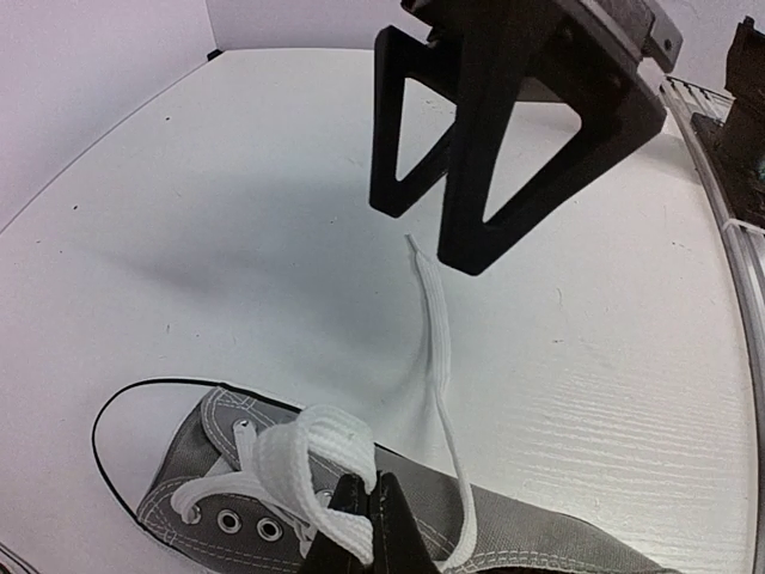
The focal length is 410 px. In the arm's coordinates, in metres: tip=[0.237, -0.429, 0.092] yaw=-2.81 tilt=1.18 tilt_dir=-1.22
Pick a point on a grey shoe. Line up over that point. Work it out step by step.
Grey shoe: pixel (163, 433)
Where the gripper would land: (384, 529)
Offset right in the picture ≈ -0.091 m
Offset up in the picture ≈ 0.027 m
Picture right, in the arm's axes = (cos(yaw), sin(yaw)) = (cos(-2.81), sin(-2.81)) = (-0.946, -0.326)
Picture up, in the arm's axes = (-sin(yaw), cos(yaw)) = (0.326, -0.946)
Move = offset right × picture right + offset up × picture up = -0.091 × (-0.946, -0.326) + 0.027 × (0.326, -0.946) = (0.095, 0.004) m
New position = tip + move = (0.237, -0.429) + (0.095, 0.004) = (0.332, -0.425) m
Distance to move = √(0.095² + 0.004²) = 0.095 m
Lined up before the move (within 0.02 m)? 0.095 ≥ 0.02, so no
